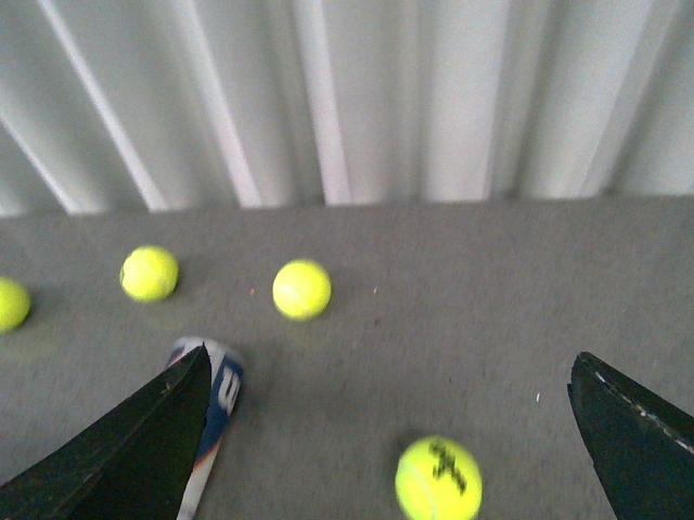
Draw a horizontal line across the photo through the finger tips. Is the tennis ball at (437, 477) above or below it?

Below

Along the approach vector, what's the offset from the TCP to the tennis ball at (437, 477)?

About 4.9 inches

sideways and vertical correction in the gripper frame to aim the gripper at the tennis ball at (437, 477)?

2.3 inches right, 9.1 inches down

